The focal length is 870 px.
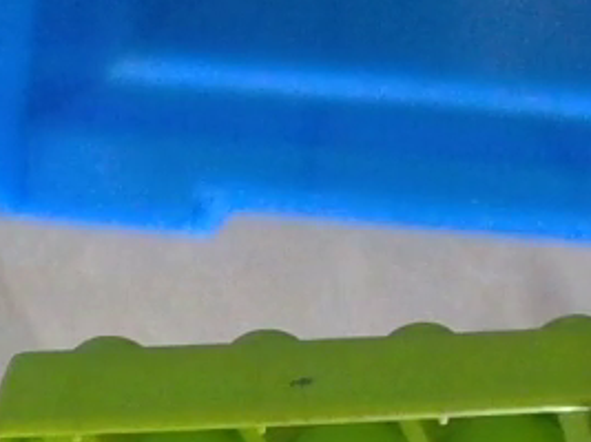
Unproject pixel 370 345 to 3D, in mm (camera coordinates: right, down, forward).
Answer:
(7, 12, 86)

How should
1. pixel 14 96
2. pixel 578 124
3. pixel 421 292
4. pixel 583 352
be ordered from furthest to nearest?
1. pixel 421 292
2. pixel 578 124
3. pixel 14 96
4. pixel 583 352

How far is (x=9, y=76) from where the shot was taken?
0.416ft

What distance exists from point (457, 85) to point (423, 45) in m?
0.011

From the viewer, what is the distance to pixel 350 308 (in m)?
0.195

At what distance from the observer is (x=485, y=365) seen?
8.3 cm

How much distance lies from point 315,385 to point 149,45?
0.379ft

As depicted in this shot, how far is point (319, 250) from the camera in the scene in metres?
0.192

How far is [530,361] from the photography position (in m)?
0.083

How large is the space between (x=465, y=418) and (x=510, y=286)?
0.359 feet

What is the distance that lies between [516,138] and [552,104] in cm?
3.2

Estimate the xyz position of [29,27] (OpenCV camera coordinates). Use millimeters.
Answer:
(-40, -30, 132)

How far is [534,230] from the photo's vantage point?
0.131 meters

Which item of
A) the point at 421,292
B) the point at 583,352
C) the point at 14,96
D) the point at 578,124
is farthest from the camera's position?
the point at 421,292

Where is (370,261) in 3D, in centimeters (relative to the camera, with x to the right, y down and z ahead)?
(1.7, 0.9, 19.1)

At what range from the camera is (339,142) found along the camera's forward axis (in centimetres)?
13.5

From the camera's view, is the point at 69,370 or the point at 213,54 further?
the point at 213,54

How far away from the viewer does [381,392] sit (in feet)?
0.265

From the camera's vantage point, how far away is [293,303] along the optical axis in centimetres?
19.6

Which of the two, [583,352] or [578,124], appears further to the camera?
[578,124]

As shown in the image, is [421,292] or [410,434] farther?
[421,292]

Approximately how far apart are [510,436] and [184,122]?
0.081m

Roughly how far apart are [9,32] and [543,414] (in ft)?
0.294
